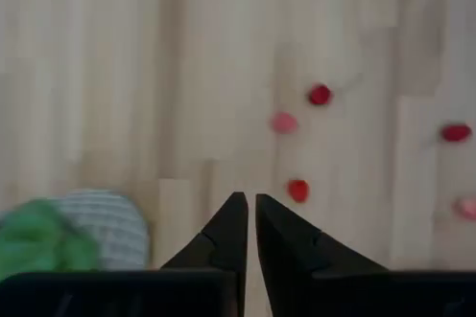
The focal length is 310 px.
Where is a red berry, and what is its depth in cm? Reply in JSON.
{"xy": [321, 94], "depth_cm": 34.2}
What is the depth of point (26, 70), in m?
0.38
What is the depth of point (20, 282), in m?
0.03
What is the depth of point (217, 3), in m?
0.36
